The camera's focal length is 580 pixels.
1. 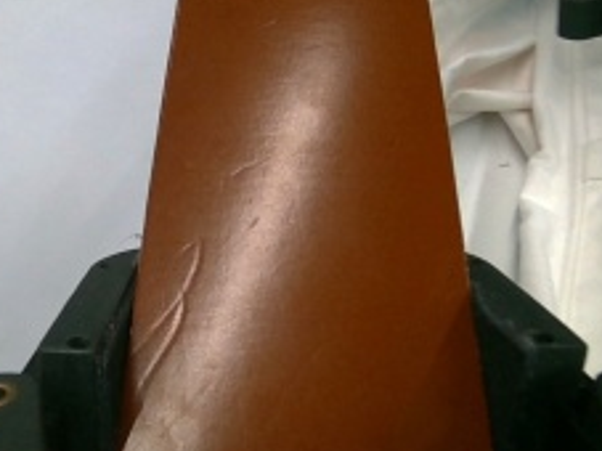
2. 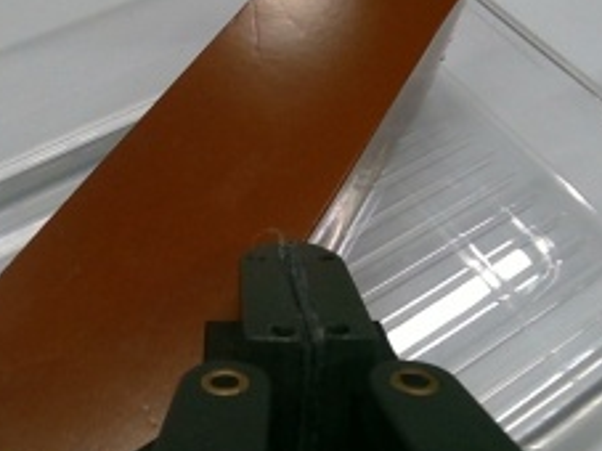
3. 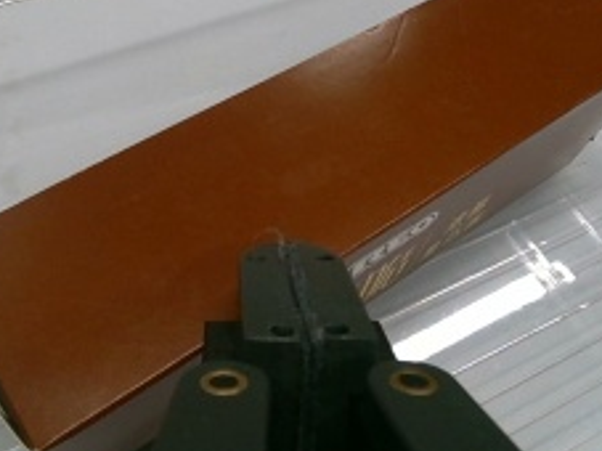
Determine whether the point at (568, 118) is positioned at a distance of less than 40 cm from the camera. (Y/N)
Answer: Y.
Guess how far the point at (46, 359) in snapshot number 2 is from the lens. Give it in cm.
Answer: Roughly 8.6 cm from the viewpoint.
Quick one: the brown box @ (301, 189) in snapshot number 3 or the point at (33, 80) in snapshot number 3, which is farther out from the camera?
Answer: The point at (33, 80) in snapshot number 3 is further away.
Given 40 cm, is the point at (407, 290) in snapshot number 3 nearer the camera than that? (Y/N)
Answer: Y.
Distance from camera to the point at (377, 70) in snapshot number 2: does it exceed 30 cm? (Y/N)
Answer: N.
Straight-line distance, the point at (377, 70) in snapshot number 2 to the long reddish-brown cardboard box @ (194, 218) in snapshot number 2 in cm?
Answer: Looks like 6.5 cm.
